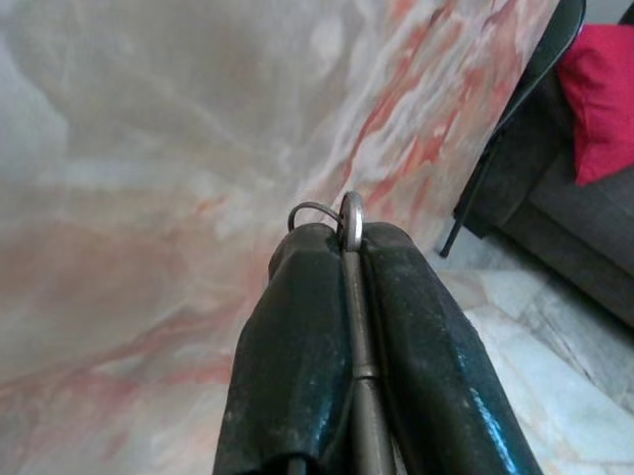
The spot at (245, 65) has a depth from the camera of 6.5 in.
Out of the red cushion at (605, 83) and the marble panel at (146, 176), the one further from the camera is the red cushion.
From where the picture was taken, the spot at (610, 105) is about 34.6 in away.
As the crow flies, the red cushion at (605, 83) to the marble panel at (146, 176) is 40.5 in.
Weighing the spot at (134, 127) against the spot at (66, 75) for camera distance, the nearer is the spot at (66, 75).
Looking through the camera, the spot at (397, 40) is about 9.6 in away.
